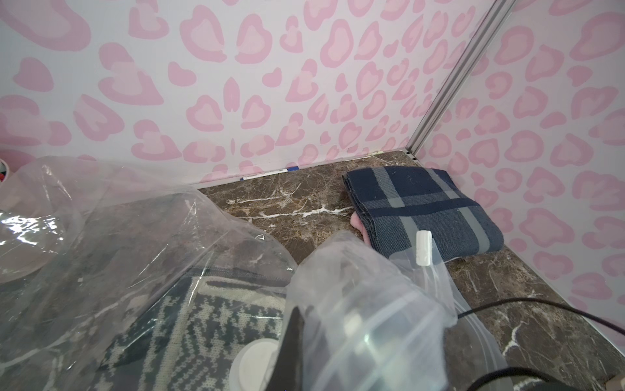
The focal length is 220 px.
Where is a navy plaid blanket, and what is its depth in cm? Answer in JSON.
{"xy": [404, 200], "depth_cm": 43.4}
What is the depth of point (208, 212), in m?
0.395
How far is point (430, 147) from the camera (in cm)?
72.3
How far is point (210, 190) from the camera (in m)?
0.429
